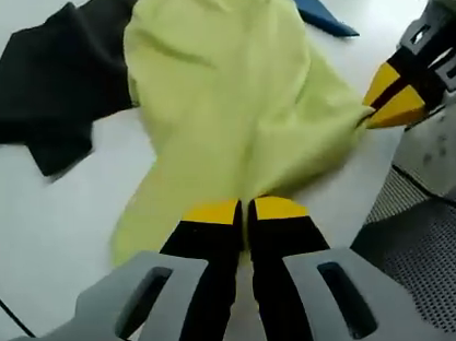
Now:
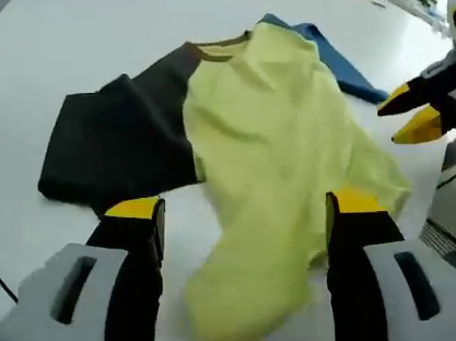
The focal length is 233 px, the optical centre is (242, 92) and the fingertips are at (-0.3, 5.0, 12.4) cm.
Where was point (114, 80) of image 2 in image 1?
[59, 10]
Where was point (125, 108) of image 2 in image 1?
[67, 37]
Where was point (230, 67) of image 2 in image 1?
out of view
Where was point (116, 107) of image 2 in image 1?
[58, 37]
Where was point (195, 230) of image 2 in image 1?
[126, 157]
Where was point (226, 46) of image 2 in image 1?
out of view
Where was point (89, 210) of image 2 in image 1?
[23, 148]
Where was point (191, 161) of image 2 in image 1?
[126, 84]
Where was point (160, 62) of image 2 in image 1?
out of view
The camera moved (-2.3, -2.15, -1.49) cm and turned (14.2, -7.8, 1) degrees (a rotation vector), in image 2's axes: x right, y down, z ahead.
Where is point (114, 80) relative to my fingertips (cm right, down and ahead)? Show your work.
Same point in image 1: (59, 10)
Lens distortion: too large to triangulate
Estimated depth ≈ 23.4 cm
Right of the camera ≈ -14.5 cm
Down from the camera ≈ -1.4 cm
Offset = (right, down, depth) − fingertips = (-14.5, -1.4, 23.4) − (-0.3, 5.0, 12.4) = (-14.2, -6.4, 11.0) cm
Between the fingers? no
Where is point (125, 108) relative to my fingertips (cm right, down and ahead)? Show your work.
Same point in image 1: (67, 37)
Lens distortion: too large to triangulate
Estimated depth ≈ 20.7 cm
Right of the camera ≈ -11.5 cm
Down from the camera ≈ 1.5 cm
Offset = (right, down, depth) − fingertips = (-11.5, 1.5, 20.7) − (-0.3, 5.0, 12.4) = (-11.2, -3.5, 8.3) cm
Between the fingers? no
